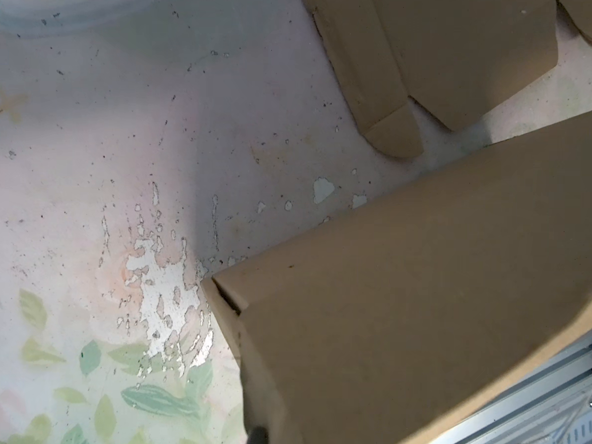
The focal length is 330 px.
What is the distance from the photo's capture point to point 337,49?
0.913 feet

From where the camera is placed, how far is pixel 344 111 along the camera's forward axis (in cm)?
28.7

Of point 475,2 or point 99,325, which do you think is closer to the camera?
point 99,325

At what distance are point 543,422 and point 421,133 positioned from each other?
1.160ft

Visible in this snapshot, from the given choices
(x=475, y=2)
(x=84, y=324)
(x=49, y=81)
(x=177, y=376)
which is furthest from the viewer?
(x=475, y=2)

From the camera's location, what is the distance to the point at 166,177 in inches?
9.84

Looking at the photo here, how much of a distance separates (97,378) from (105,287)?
7.2 cm

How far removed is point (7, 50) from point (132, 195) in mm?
115

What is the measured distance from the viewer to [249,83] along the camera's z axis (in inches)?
10.30

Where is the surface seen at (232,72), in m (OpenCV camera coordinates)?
(-0.050, -0.104, 0.257)

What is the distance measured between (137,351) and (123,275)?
6.1 centimetres

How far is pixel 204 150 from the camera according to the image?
0.841 ft

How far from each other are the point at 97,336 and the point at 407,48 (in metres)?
0.333

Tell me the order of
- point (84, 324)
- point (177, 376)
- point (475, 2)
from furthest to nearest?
point (475, 2)
point (177, 376)
point (84, 324)

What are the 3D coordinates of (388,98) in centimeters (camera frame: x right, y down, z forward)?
(7.5, -9.4, 29.5)

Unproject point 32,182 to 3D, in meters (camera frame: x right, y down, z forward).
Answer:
(-0.188, -0.026, 0.223)

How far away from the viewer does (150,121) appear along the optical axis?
0.796ft

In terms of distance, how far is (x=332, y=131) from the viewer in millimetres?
286

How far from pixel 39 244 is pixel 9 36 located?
131 millimetres

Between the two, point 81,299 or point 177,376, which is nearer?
point 81,299

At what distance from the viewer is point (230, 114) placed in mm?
260

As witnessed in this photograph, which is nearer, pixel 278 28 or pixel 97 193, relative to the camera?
pixel 97 193

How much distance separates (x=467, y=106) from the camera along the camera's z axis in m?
0.315
